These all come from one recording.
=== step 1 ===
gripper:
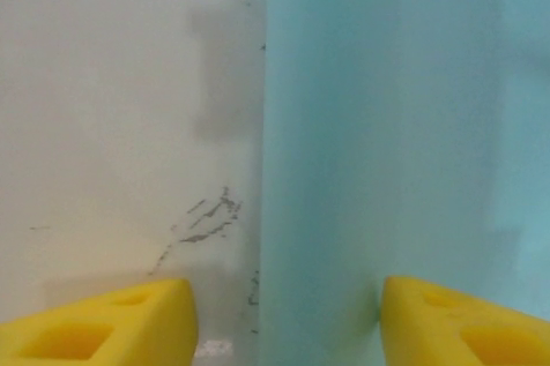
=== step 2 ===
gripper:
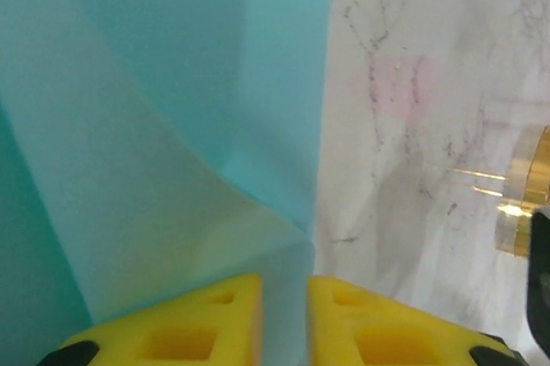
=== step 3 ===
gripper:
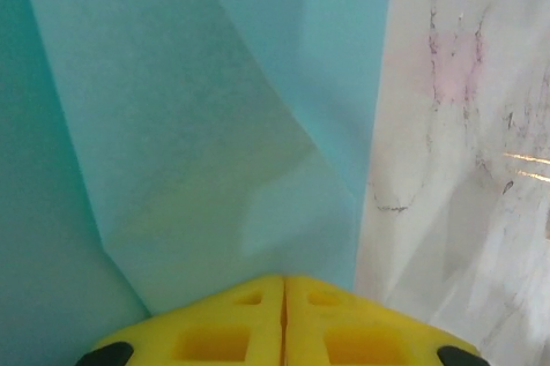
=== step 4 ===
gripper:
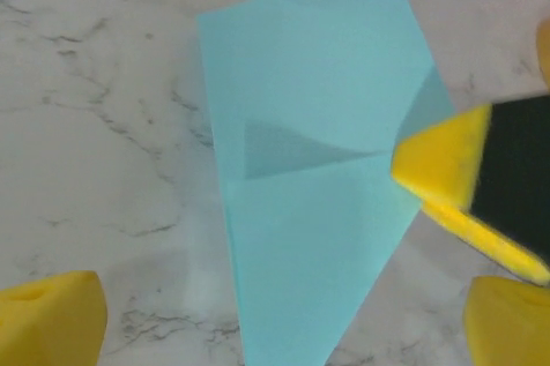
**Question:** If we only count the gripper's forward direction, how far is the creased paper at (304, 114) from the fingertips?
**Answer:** 0.099 m

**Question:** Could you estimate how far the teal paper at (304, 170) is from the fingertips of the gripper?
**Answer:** 0.083 m

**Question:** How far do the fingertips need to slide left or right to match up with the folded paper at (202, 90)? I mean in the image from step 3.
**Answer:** 0.013 m to the left

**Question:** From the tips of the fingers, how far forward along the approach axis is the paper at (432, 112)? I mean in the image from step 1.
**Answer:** 0.025 m

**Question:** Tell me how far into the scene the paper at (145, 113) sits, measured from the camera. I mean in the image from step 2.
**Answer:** 0.073 m

